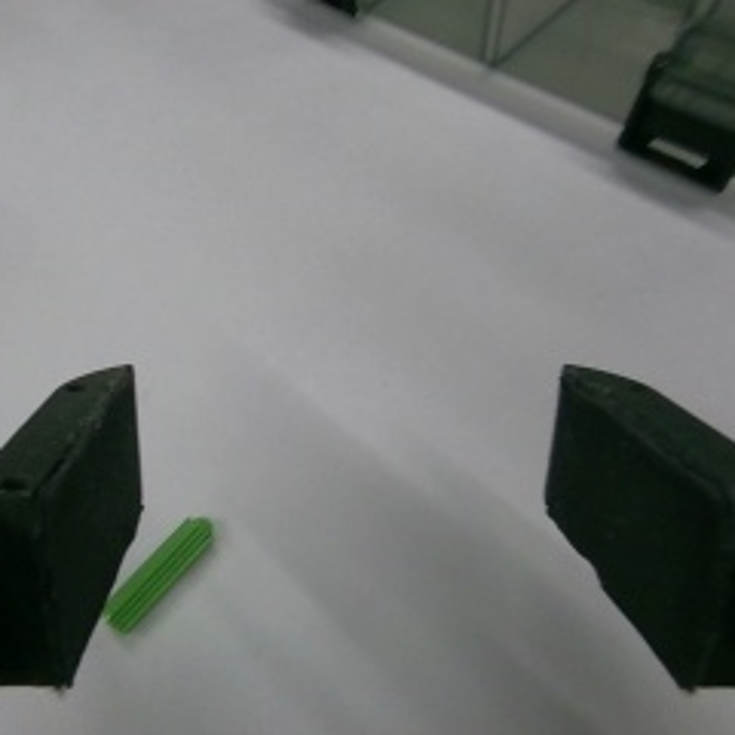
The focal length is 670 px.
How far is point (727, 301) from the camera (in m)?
0.14
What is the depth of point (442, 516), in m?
0.13
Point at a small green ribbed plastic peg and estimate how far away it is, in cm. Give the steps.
Pixel: (160, 571)
Edge pixels: (110, 625), (209, 520)
Size in the image = sqrt((209 - 110)^2 + (625 - 520)^2) = 144 px
True size: about 2.5 cm
Distance from the camera = focal length * true size / size in the image = 670 * 2.5 / 144 = 11.6 cm
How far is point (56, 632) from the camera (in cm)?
6.5
